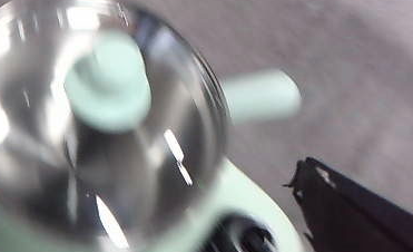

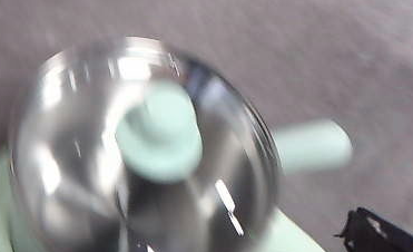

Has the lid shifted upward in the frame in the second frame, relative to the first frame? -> no
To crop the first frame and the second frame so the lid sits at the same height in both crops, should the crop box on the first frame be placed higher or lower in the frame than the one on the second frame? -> higher
